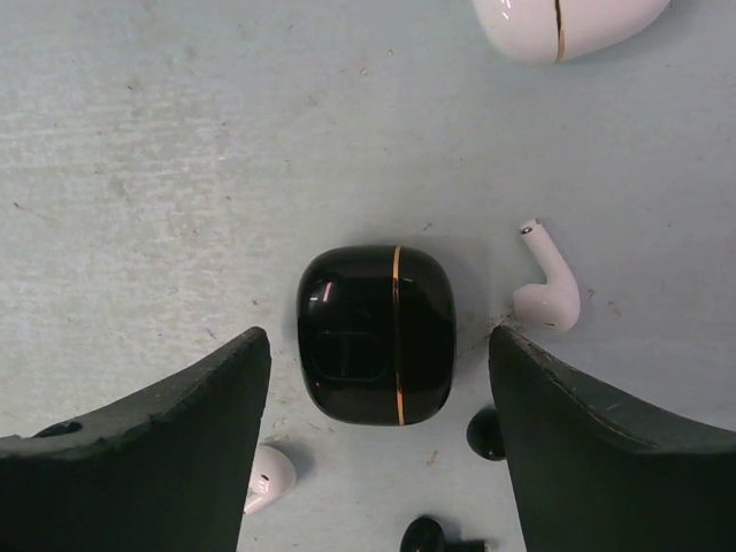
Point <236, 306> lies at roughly 16.0 cm from the camera.
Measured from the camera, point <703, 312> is 14.0 cm away.
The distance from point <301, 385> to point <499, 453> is 6.7 cm.
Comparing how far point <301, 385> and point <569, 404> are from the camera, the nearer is point <569, 404>.
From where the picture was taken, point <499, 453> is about 15.4 cm away.
